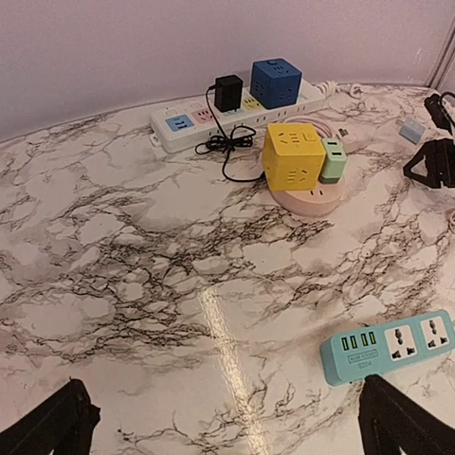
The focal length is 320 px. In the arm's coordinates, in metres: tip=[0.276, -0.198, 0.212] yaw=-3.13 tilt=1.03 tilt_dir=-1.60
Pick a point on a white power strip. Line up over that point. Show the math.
White power strip: pixel (183, 125)
Spot straight below the gripper: (211, 417)
Offset right in the image ≈ -0.046 m
Offset up in the image ≈ 0.371 m
Image right, in the arm's axes = (cos(yaw), sin(yaw)) = (cos(-3.13), sin(-3.13)) = (-1.000, -0.012)
Image up, in the arm's axes = (-sin(yaw), cos(yaw)) = (0.012, -1.000)
Move = offset right × image right + offset up × image up = -0.046 × (-1.000, -0.012) + 0.371 × (0.012, -1.000) = (0.050, -0.370) m
New position = tip + move = (0.276, -0.198) + (0.050, -0.370) = (0.326, -0.568) m
Distance to move = √(0.050² + (-0.370)²) = 0.373 m
Lined up before moving (within 0.02 m)? 0.373 ≥ 0.02, so no
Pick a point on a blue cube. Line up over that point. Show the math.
Blue cube: pixel (276, 80)
Spot straight below the gripper: (211, 417)
Offset right in the image ≈ 0.088 m
Offset up in the image ≈ 0.423 m
Image right, in the arm's axes = (cos(yaw), sin(yaw)) = (cos(-3.13), sin(-3.13)) = (-1.000, -0.012)
Image up, in the arm's axes = (-sin(yaw), cos(yaw)) = (0.012, -1.000)
Move = offset right × image right + offset up × image up = 0.088 × (-1.000, -0.012) + 0.423 × (0.012, -1.000) = (-0.083, -0.424) m
New position = tip + move = (0.276, -0.198) + (-0.083, -0.424) = (0.193, -0.622) m
Distance to move = √((-0.083)² + (-0.424)²) = 0.432 m
Lined up before moving (within 0.02 m)? 0.432 ≥ 0.02, so no
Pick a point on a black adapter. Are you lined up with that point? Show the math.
Black adapter: pixel (227, 95)
Spot straight below the gripper: (211, 417)
Offset right in the image ≈ 0.018 m
Offset up in the image ≈ 0.411 m
Image right, in the arm's axes = (cos(yaw), sin(yaw)) = (cos(-3.13), sin(-3.13)) = (-1.000, -0.012)
Image up, in the arm's axes = (-sin(yaw), cos(yaw)) = (0.012, -1.000)
Move = offset right × image right + offset up × image up = 0.018 × (-1.000, -0.012) + 0.411 × (0.012, -1.000) = (-0.013, -0.411) m
New position = tip + move = (0.276, -0.198) + (-0.013, -0.411) = (0.263, -0.609) m
Distance to move = √((-0.013)² + (-0.411)²) = 0.411 m
Lined up (within 0.02 m)? 0.411 ≥ 0.02, so no
